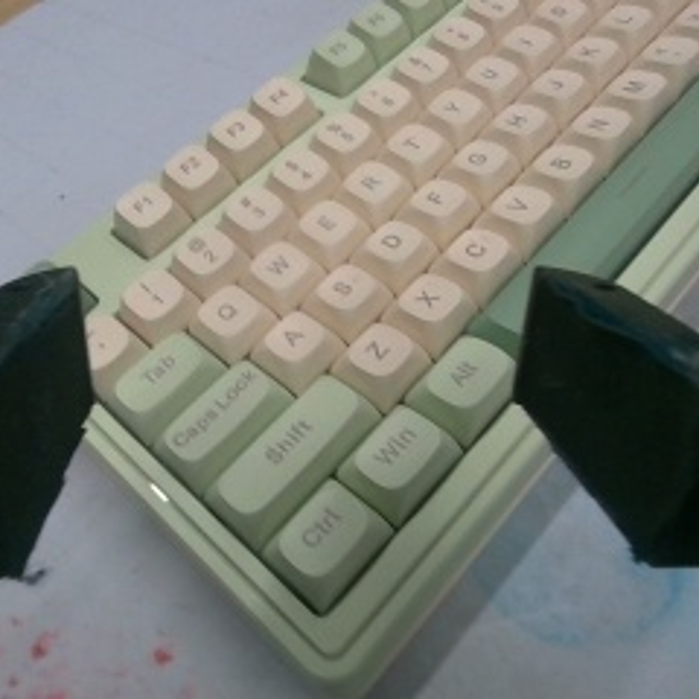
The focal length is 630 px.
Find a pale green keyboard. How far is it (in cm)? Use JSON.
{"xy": [496, 138], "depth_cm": 18.1}
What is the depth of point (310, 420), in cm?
14.1
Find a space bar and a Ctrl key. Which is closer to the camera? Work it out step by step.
Space bar: pixel (604, 237), depth ≈ 15.3 cm
Ctrl key: pixel (324, 546), depth ≈ 12.5 cm
Compare the depths: 12.5 < 15.3
Closer to the camera: Ctrl key
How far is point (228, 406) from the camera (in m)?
0.15
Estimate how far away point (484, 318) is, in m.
0.15
